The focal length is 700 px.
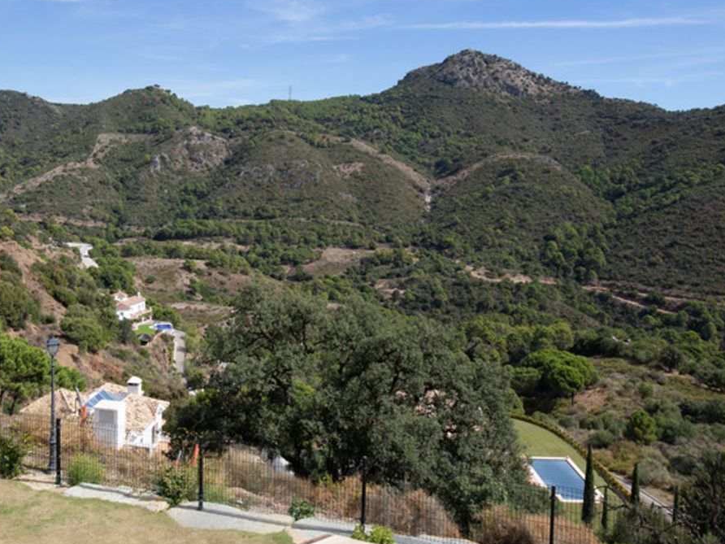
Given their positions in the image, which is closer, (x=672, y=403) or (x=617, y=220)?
(x=672, y=403)

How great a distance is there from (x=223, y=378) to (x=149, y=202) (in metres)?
62.0

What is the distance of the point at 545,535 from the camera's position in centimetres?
1155

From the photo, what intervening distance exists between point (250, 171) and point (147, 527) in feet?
235

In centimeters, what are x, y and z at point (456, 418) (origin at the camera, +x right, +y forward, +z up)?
(199, 1640, -317)

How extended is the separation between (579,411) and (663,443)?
199 inches

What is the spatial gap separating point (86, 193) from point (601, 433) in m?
60.7

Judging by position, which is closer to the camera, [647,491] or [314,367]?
[314,367]

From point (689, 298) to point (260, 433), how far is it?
39915 millimetres

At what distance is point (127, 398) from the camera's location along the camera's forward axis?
21.7 m

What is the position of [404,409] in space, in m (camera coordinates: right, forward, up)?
(0.83, 15.93, -2.92)

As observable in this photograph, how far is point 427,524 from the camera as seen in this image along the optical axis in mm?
11772

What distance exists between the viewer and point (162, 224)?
73103mm

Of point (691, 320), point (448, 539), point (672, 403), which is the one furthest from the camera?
point (691, 320)

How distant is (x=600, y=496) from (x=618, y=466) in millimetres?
4954

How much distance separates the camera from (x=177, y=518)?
8.71 metres

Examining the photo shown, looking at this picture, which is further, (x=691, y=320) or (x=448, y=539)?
(x=691, y=320)

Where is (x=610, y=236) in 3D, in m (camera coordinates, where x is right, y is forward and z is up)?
(19.81, 59.62, 3.19)

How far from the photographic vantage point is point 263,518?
9290mm

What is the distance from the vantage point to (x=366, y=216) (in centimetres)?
7105

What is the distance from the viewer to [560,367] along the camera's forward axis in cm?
3536

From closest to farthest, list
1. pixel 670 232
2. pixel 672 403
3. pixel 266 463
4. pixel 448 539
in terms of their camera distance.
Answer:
pixel 448 539 → pixel 266 463 → pixel 672 403 → pixel 670 232

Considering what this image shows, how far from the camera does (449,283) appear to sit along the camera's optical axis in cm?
5626
